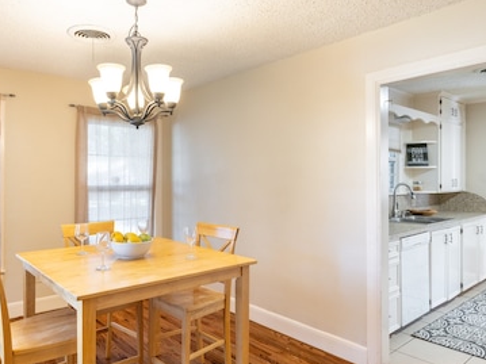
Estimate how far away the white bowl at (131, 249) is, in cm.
227.7
